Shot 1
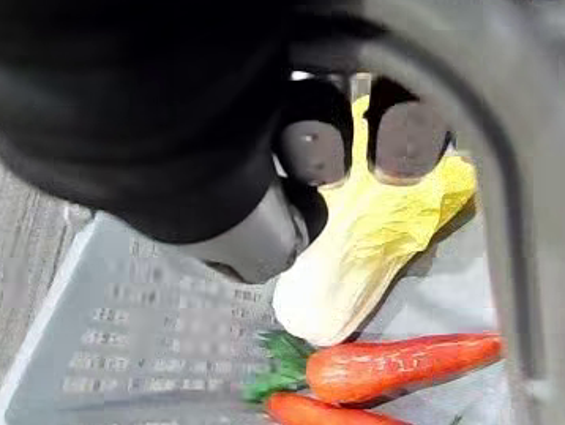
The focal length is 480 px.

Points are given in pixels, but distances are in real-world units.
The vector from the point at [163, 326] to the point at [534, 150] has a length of 31.7 centimetres.
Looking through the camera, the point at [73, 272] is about 29.3 centimetres away.
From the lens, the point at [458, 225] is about 36.1 centimetres away.
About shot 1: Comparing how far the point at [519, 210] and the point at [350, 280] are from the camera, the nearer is the point at [519, 210].
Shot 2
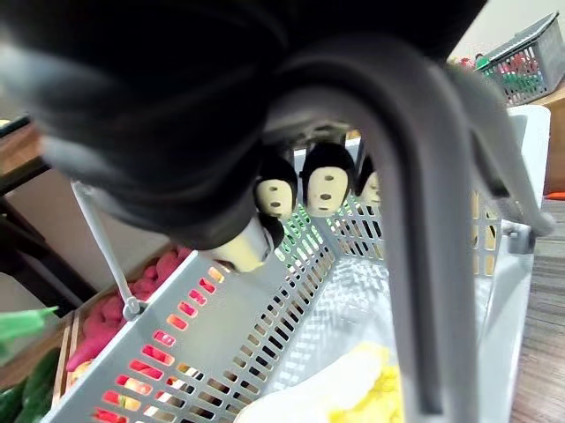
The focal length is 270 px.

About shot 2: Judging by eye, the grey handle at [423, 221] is 4.7 centimetres from the camera.
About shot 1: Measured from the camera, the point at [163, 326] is 34.1 centimetres away.
